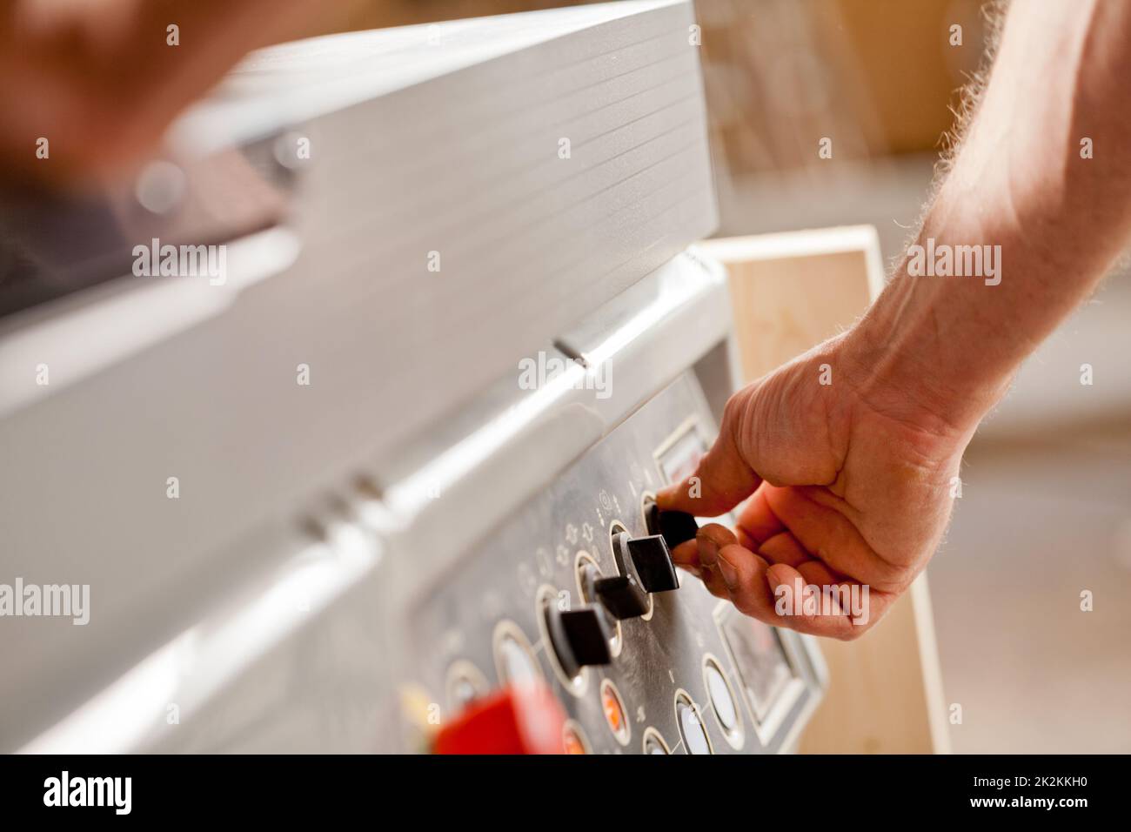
Going by depth from the camera, is the control panel near (606, 620) the nearer one relative to the red button near (507, 723)? Reply YES or NO.
=> NO
What's the as-the-crow-flies distance from the control panel near (606, 620) to the red button near (507, 723) (centimeters)? Roughly is fine.
=> about 16 centimeters
What is the depth value of the control dial near (580, 636) (centimeters)? Roughly is fine.
=> about 73 centimeters
